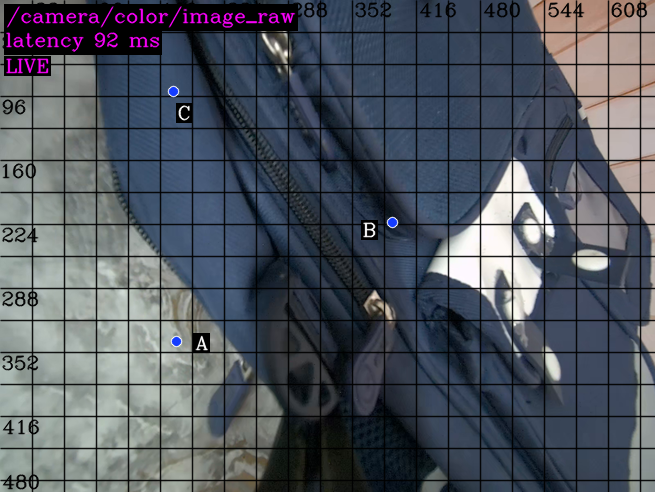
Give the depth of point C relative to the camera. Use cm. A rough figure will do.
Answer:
Approximately 7 centimeters.
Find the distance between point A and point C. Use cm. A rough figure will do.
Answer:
Approximately 8 centimeters.
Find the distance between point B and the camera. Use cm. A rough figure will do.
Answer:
Approximately 10 centimeters.
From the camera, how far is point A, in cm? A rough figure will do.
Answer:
Approximately 11 centimeters.
